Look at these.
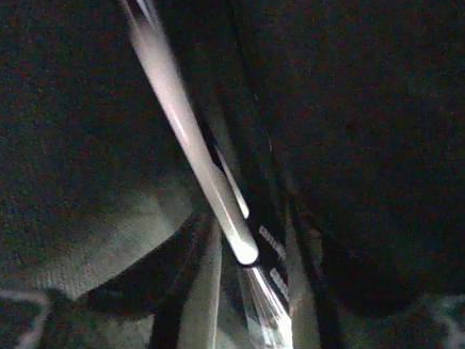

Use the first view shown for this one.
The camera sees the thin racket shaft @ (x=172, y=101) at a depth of 132 mm.
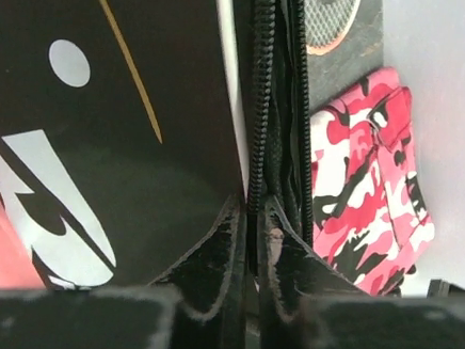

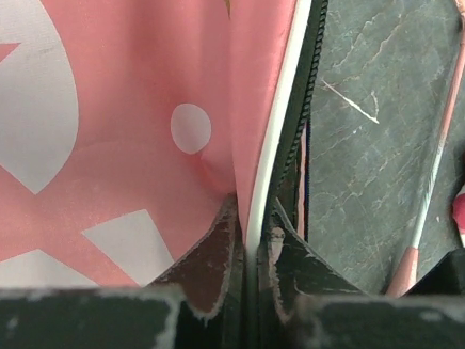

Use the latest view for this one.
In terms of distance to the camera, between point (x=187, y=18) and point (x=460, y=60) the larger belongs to point (x=460, y=60).
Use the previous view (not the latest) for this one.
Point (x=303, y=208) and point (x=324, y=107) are 387 mm apart.
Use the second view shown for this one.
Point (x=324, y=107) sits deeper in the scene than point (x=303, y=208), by 368 mm.
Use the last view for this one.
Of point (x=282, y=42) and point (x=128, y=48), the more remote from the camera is point (x=128, y=48).
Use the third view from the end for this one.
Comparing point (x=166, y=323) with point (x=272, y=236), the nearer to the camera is point (x=166, y=323).
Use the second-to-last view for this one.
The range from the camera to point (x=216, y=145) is 144 mm.
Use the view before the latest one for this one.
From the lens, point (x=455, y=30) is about 601 mm away.
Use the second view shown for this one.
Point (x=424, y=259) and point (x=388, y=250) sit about 152 mm from each other.
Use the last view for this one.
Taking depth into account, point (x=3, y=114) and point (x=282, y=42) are 129 mm apart.
